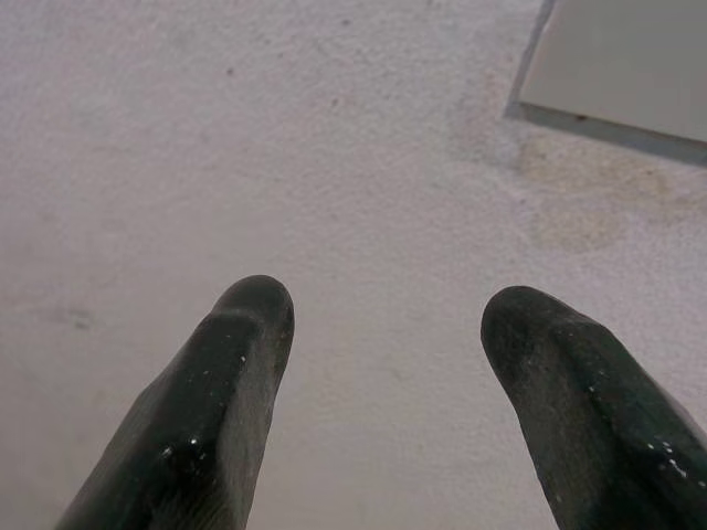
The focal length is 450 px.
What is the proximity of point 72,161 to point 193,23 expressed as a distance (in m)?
0.09

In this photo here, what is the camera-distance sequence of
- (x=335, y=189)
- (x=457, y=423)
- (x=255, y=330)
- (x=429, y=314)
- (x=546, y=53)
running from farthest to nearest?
(x=457, y=423) > (x=429, y=314) > (x=335, y=189) > (x=546, y=53) > (x=255, y=330)

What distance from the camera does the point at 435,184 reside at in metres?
0.19

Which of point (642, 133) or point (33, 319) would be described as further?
point (33, 319)

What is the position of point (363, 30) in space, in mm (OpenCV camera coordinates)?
(3, -85, 162)

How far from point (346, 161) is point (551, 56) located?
0.276ft

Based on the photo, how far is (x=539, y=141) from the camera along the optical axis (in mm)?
172

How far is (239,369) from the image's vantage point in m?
0.07

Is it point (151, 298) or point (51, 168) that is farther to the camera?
point (151, 298)

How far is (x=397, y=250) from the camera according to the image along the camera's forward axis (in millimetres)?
203

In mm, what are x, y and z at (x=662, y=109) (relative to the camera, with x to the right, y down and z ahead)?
(109, -55, 159)

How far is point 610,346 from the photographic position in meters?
0.07

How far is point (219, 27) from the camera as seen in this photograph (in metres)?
0.17

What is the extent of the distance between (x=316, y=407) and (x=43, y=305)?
0.16 meters

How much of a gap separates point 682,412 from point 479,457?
0.22 m

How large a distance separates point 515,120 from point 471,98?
1.9cm

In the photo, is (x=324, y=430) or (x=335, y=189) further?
(x=324, y=430)

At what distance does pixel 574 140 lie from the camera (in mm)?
170

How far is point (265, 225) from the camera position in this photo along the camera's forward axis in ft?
0.68

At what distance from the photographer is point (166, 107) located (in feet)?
0.61

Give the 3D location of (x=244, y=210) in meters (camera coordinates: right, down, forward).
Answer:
(-0.051, -0.024, 0.204)

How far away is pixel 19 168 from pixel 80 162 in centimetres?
3.2

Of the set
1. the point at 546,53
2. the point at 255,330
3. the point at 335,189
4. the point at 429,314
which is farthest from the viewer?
the point at 429,314
